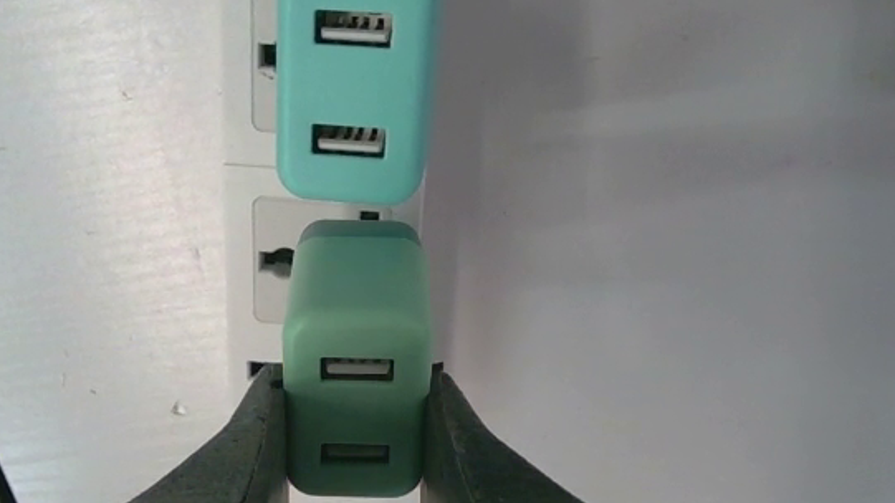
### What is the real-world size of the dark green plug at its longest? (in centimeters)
5.3 centimeters

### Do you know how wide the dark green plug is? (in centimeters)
2.6 centimeters

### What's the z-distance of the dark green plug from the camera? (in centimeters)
12.2 centimeters

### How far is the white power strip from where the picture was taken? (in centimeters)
20.4 centimeters

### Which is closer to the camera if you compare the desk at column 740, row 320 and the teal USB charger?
The teal USB charger

